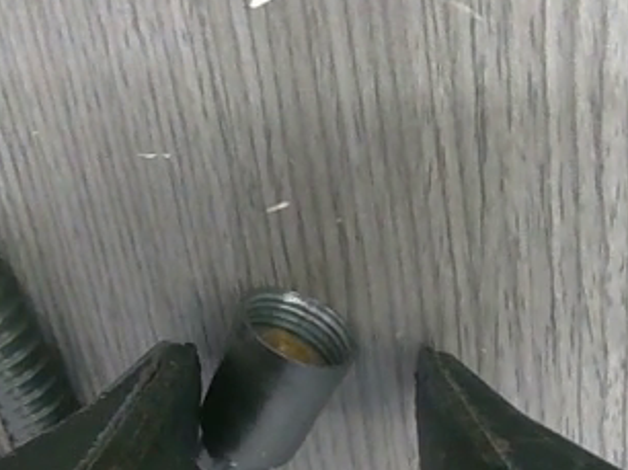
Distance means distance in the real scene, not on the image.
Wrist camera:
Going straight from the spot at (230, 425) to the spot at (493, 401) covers 0.051 metres.
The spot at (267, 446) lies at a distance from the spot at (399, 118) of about 0.061 metres.
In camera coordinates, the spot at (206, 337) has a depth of 0.153 metres.
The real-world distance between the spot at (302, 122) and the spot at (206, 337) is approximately 0.046 metres.
